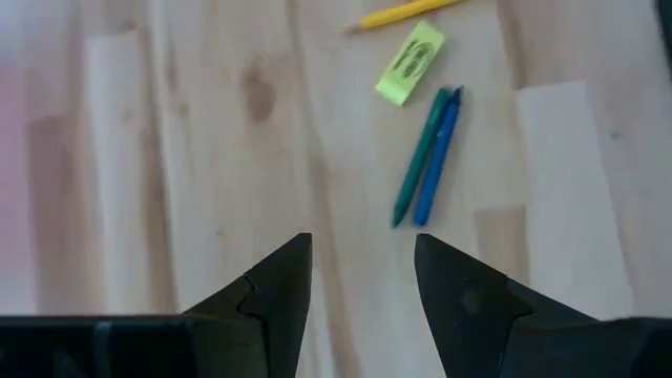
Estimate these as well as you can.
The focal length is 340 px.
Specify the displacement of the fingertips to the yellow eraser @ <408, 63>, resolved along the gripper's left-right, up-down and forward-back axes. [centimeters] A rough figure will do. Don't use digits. Right by three centimetres, up by six centimetres, forward by twelve centimetres
